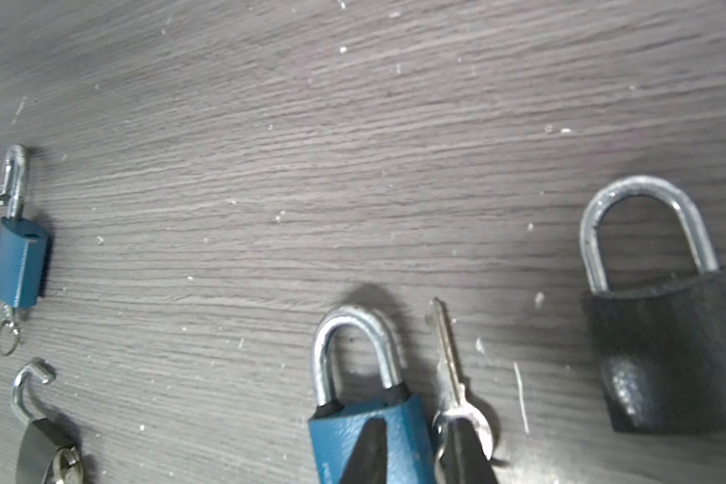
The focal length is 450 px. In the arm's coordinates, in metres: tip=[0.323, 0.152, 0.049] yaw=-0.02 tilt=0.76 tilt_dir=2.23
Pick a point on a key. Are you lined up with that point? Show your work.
Key: pixel (450, 367)
Where the gripper would land, going straight down: (479, 388)
Error right in the picture ≈ -0.009 m
Error up in the picture ≈ 0.005 m
Picture right, in the arm's axes = (cos(yaw), sin(yaw)) = (cos(-0.02), sin(-0.02)) = (1.000, -0.020)
Picture up, in the arm's axes = (-sin(yaw), cos(yaw)) = (0.020, 1.000)
Move = error right · picture right + error up · picture up = -0.009 · (1.000, -0.020) + 0.005 · (0.020, 1.000) = (-0.009, 0.005) m
Goal = tip + move = (0.323, 0.152) + (-0.009, 0.005) = (0.314, 0.157) m
Length of the move = √((-0.009)² + 0.005²) = 0.010 m
Lined up (within 0.02 m)? 0.010 < 0.02, so yes
